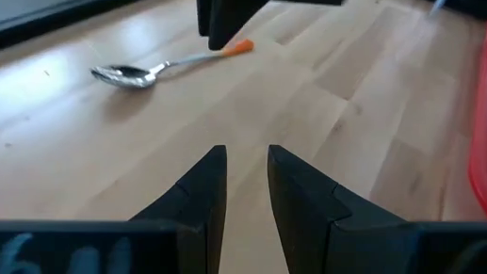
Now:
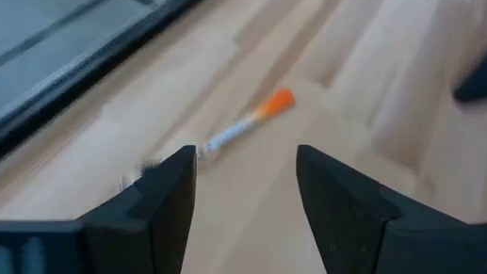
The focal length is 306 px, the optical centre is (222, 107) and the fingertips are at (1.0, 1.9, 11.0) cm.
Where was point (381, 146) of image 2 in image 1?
[322, 81]
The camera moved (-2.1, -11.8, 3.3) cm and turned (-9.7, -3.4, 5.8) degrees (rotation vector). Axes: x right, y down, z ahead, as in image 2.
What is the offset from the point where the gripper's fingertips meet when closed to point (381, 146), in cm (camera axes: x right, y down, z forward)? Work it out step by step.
In image 1: (322, 81)
Lens distortion: small
Without the rotation = (322, 81) rotated by (9.7, 3.4, -5.8) degrees = (340, 15)
Parallax in y = 15 - 146 = -131 px
Pixels from centre = 15 - 107 = -92 px
Depth = (focal length × move down - pixels from centre × move ahead) / parallax = (306 × (-11.8) - (-92) × 3.3) / (-131) = (-3610.8 - (-303.6)) / (-131) = -3307.2 / (-131) = 25.2 cm
Right of the camera = (x - centre x) × depth / focal length = (381 - 222) × 25.2 / 306 = 13.1 cm
Down from the camera = (y - centre y) × depth / focal length = (146 - 107) × 25.2 / 306 = 3.2 cm
Offset = (right, down, depth) - fingertips = (13.1, 3.2, 25.2) - (1.0, 1.9, 11.0) = (12.1, 1.3, 14.2) cm
Would the fingertips close on that exact spot? no
